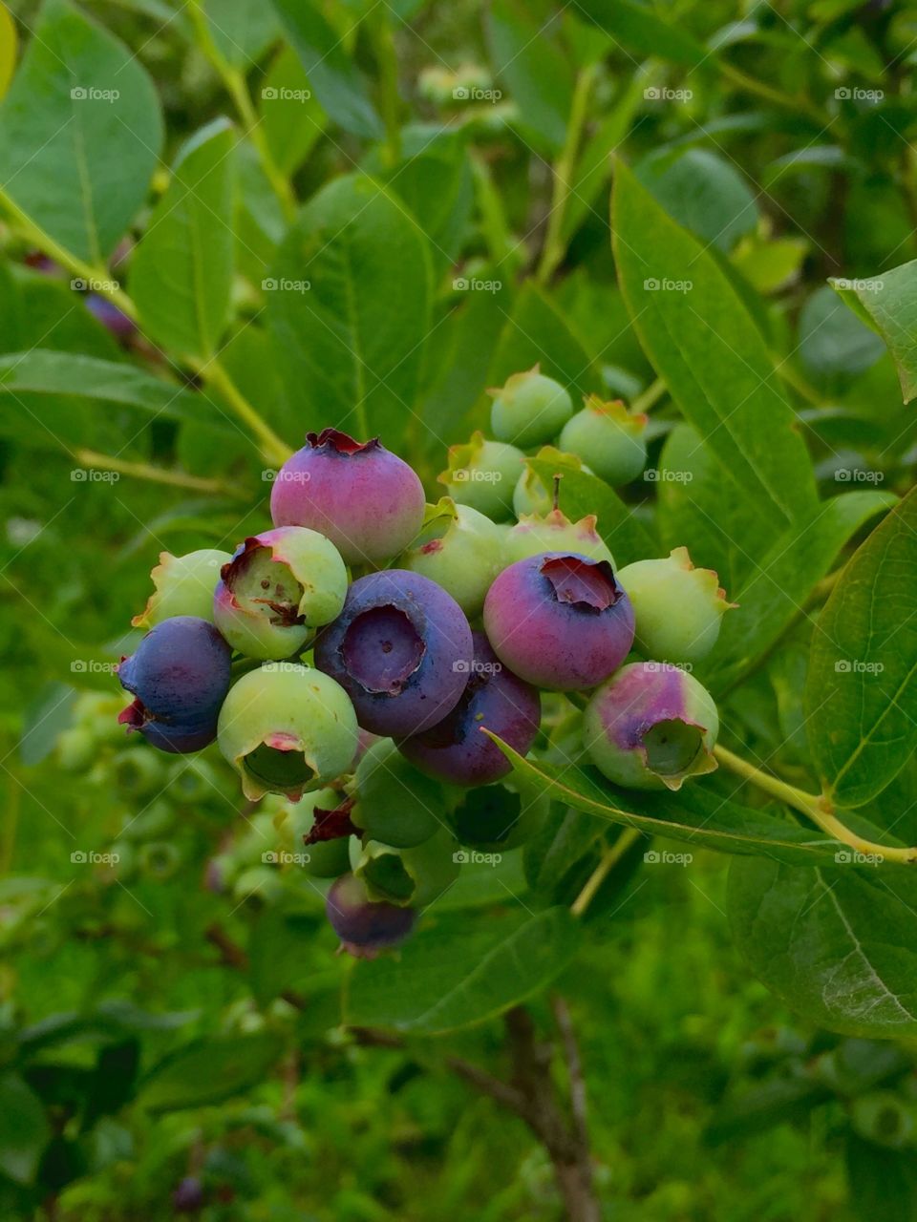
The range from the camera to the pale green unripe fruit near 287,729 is 5.6 in.
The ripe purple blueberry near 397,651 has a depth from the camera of 5.7 in.
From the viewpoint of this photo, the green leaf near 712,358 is 7.3 in away.
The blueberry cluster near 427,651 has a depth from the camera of 5.7 in.
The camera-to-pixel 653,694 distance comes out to 6.0 in.
